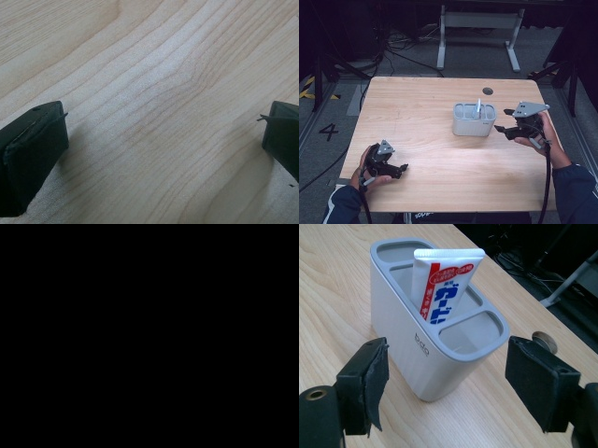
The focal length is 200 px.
**Please determine whether the holder at pixel (420, 345) is closer to the camera than the spot at (348, 262). (yes/no)**
Yes.

**Has the spot at (342, 260) got more than 70 cm of space between it and the camera? (yes/no)**
No.

**In this picture, how far from the camera is the spot at (499, 240)?**
Around 176.8 cm.

**depth from camera for the spot at (518, 306)**
Around 40.9 cm.

**Find the depth of the spot at (450, 370).**
Around 17.2 cm.

**For the spot at (530, 301) and the spot at (395, 260), whose distance to the camera is larger?**
The spot at (530, 301).

**How far is the spot at (518, 306) from the holder at pixel (420, 345)?**
Around 29.2 cm.

